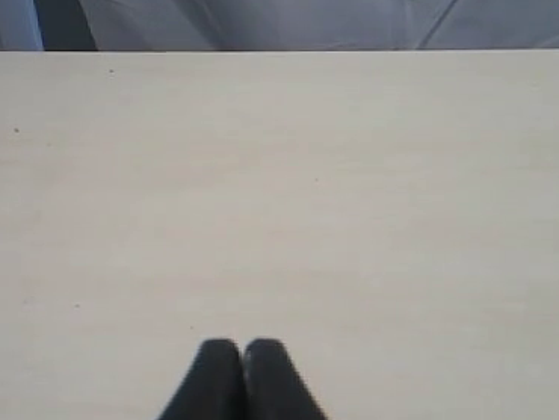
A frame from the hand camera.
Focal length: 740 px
Estimate depth: point (115,206).
=> roughly 0.47 m
So which is further, point (351,98) or point (73,348)?
=> point (351,98)
Is the camera more than 0.7 m away from point (352,389)?
=> no
